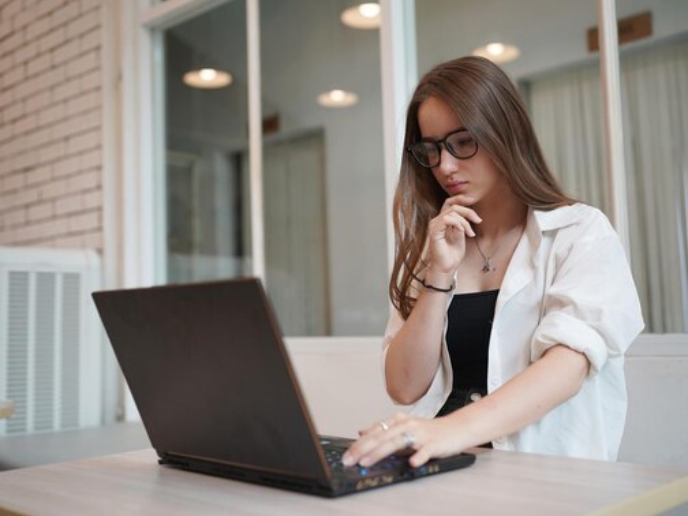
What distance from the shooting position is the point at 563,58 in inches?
188

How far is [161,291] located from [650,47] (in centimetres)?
306

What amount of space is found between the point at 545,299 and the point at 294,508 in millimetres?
713

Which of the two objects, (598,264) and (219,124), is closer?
(598,264)

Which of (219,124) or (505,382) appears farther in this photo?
(219,124)

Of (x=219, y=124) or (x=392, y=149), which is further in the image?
(x=219, y=124)

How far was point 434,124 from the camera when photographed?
4.94 ft

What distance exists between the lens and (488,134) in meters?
1.44

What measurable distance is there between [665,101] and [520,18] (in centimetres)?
83

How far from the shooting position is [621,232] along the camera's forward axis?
219 centimetres

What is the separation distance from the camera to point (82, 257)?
3598 millimetres

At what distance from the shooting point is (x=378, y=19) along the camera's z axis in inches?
119

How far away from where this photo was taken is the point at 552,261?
1368 millimetres

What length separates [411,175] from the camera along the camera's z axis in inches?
65.4

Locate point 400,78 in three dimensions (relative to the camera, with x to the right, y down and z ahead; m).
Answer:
(0.20, -0.65, 2.82)

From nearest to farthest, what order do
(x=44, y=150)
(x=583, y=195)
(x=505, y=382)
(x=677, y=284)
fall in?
(x=505, y=382), (x=677, y=284), (x=44, y=150), (x=583, y=195)

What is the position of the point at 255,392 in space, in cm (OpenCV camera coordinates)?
(-9, 14, 84)

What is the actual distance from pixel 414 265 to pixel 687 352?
86 cm

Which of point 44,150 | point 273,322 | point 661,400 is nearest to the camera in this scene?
point 273,322

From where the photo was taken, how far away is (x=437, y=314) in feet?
4.68

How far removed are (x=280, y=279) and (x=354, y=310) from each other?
391mm

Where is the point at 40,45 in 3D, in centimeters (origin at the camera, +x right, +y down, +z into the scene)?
(-163, -114, 424)

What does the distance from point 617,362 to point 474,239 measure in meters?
0.44
